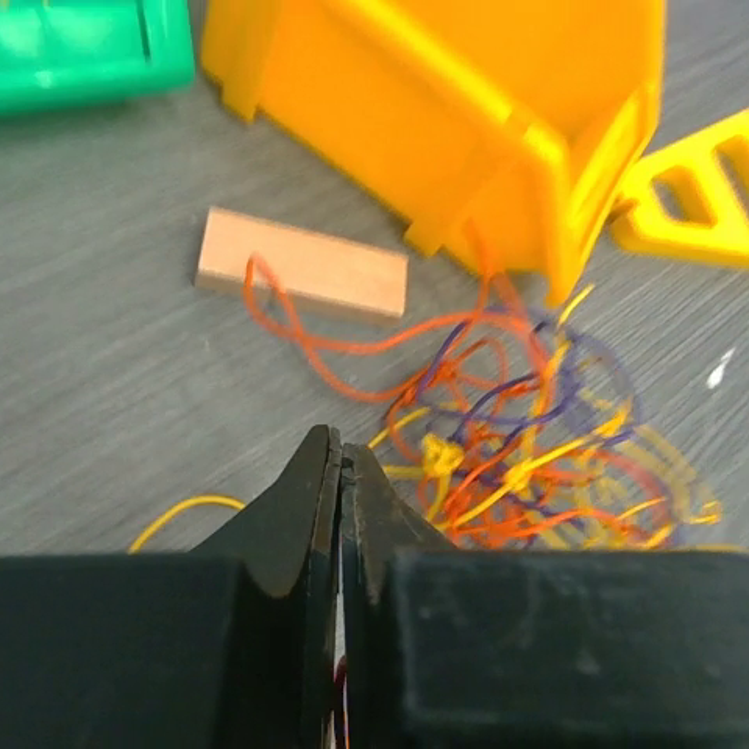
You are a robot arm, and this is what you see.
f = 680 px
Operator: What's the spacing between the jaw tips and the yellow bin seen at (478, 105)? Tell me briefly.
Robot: My estimate: 4.8 inches.
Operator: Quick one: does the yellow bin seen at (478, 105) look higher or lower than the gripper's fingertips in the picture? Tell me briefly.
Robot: The yellow bin seen at (478, 105) is higher in the picture.
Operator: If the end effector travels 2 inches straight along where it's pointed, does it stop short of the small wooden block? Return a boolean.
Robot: true
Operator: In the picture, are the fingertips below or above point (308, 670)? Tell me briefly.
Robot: In the picture, the fingertips are above point (308, 670).
